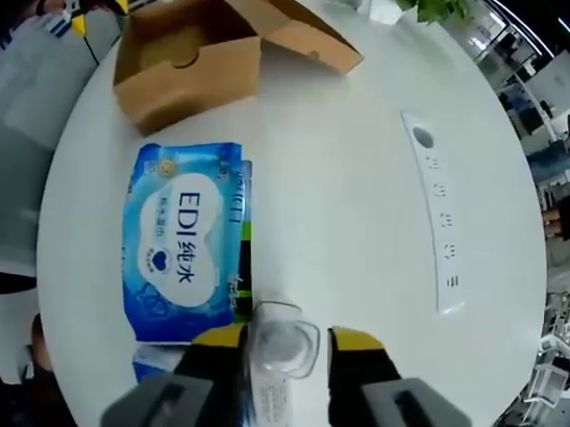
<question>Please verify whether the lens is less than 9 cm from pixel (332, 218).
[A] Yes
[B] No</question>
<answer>[B] No</answer>
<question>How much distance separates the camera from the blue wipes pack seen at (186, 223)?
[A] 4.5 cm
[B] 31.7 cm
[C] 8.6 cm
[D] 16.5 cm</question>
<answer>[D] 16.5 cm</answer>
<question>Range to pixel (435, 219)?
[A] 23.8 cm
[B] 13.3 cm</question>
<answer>[A] 23.8 cm</answer>
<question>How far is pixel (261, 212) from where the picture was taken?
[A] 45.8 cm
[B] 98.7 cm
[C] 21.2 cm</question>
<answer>[C] 21.2 cm</answer>
